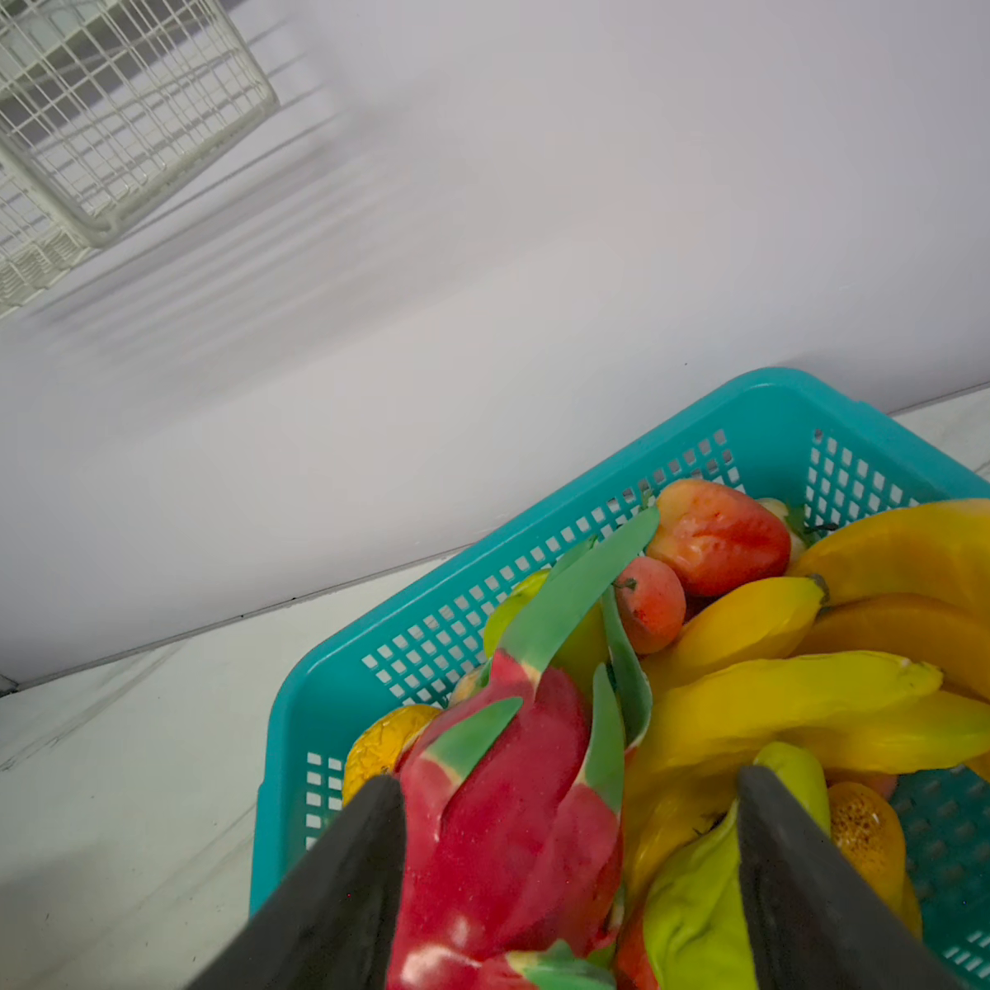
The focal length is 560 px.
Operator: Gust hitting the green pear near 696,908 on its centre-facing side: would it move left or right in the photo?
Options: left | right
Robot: right
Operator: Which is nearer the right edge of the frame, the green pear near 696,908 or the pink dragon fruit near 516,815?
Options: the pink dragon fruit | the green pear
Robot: the green pear
